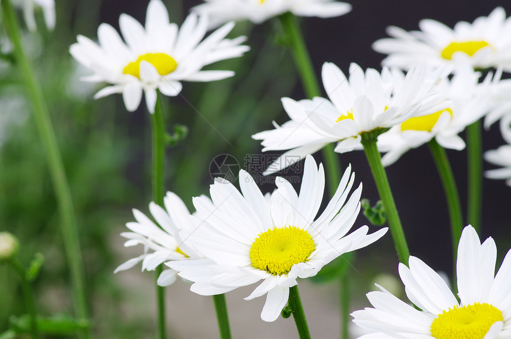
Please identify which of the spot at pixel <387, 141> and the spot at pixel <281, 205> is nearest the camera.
the spot at pixel <281, 205>
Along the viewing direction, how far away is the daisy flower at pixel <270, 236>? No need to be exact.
roughly 283mm
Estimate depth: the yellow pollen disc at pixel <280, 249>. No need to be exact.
roughly 277mm
